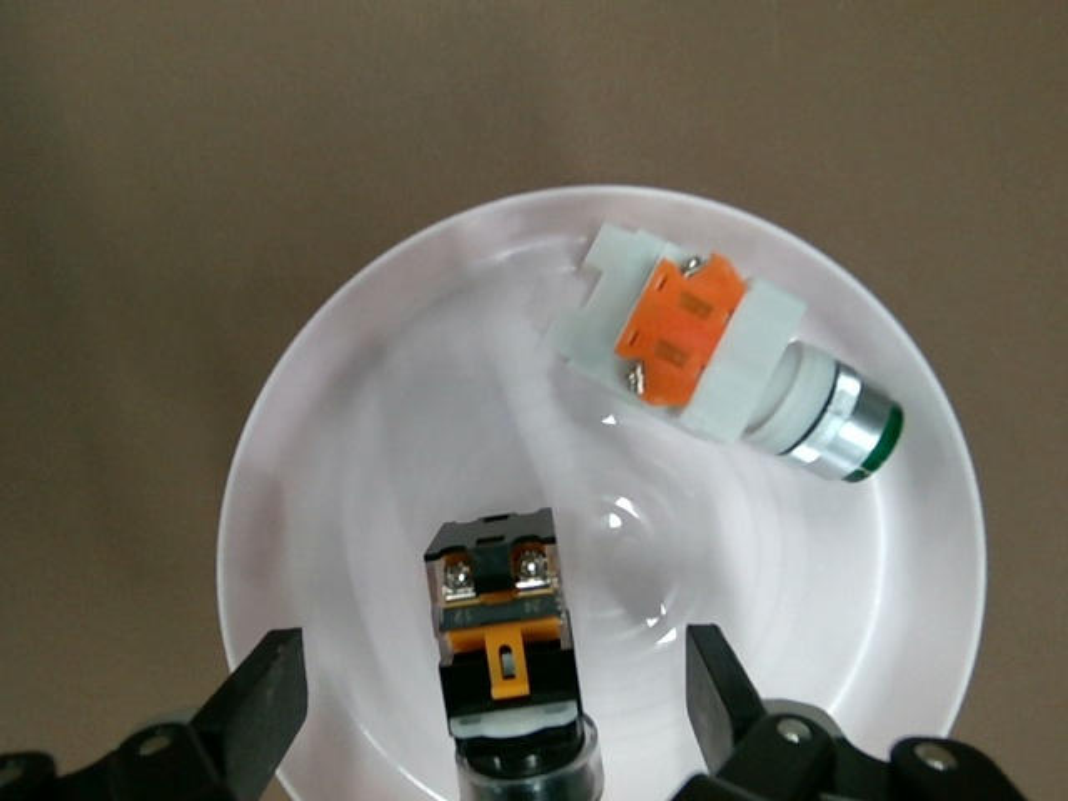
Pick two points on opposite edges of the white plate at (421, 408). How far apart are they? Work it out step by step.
True span: about 17.9 cm
Edges: (226, 493), (977, 493)
Apparent span = 977 - 226 = 751 px
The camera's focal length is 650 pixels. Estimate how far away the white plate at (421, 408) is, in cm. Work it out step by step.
Distance = focal length * true span / apparent span = 650 * 17.9 / 751 = 15.5 cm
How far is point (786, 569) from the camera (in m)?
0.168
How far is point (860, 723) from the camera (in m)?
0.165
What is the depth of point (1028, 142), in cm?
17.2
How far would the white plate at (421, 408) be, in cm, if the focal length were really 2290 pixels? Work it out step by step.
Distance = focal length * true span / apparent span = 2290 * 17.9 / 751 = 54.6 cm
